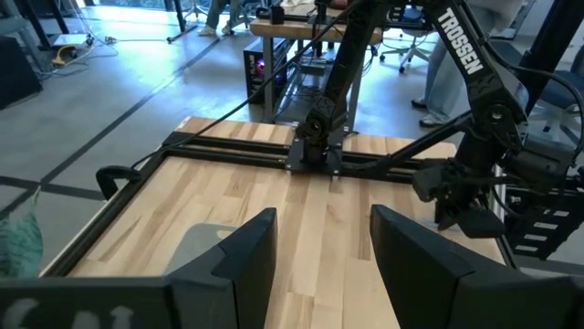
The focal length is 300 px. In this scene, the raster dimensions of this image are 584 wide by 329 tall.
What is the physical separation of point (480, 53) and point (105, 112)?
2.75 m

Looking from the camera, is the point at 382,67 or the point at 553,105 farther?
the point at 382,67

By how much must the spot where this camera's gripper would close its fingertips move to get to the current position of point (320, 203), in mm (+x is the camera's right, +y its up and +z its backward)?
(43, -55, -503)

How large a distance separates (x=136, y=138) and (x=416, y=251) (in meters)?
2.43

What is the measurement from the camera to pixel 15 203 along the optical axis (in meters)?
1.66

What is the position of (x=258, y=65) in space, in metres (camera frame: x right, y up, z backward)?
(-0.295, 0.828, -2.395)

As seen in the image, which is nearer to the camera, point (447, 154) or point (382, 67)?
point (447, 154)

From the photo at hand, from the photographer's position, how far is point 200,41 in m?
3.87

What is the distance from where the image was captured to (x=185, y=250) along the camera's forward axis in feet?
1.44

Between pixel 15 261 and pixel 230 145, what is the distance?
48.2cm

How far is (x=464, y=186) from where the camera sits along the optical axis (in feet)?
1.53

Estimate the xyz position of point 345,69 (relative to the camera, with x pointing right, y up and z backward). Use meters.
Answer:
(0.090, 0.175, -0.528)

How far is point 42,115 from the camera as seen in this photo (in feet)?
7.79

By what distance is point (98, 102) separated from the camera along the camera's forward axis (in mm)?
2563

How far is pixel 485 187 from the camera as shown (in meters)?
0.47

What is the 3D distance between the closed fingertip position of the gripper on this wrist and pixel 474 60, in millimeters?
399

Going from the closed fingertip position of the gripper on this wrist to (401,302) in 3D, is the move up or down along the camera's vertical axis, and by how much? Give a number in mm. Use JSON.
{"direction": "down", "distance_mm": 19}

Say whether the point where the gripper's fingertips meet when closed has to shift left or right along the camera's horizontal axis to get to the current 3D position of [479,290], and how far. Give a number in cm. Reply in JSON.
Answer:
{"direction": "right", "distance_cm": 2.2}

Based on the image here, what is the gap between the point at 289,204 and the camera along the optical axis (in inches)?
23.98

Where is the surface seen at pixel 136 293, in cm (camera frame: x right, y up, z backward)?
(-1.9, -1.5, -3.6)

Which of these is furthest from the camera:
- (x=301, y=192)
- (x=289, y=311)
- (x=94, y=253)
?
(x=301, y=192)

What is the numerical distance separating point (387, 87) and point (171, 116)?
2068mm

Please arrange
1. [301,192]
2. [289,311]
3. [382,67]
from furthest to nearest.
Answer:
1. [382,67]
2. [301,192]
3. [289,311]

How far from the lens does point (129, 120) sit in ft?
7.74

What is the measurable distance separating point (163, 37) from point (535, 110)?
13.687ft

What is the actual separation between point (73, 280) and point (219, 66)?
3507mm

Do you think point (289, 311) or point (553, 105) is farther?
point (553, 105)
